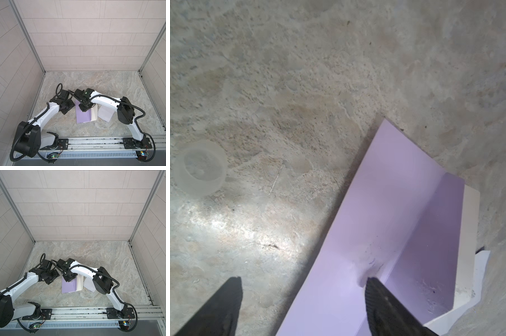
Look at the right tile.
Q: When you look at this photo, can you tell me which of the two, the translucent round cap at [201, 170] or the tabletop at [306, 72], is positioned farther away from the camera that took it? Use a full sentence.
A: Comparing the translucent round cap at [201, 170] with the tabletop at [306, 72], the object at greater depth is the tabletop.
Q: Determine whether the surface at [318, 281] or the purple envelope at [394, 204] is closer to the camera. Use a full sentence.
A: Measured from the camera, the closer of the surface at [318, 281] and the purple envelope at [394, 204] is the surface at [318, 281].
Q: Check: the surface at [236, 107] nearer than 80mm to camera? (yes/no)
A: No
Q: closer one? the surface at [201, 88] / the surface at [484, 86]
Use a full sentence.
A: Of the surface at [201, 88] and the surface at [484, 86], the one in front from the camera's view is the surface at [201, 88].
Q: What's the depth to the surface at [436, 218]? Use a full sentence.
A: Relative to the camera, the surface at [436, 218] sits at a depth of 217mm.
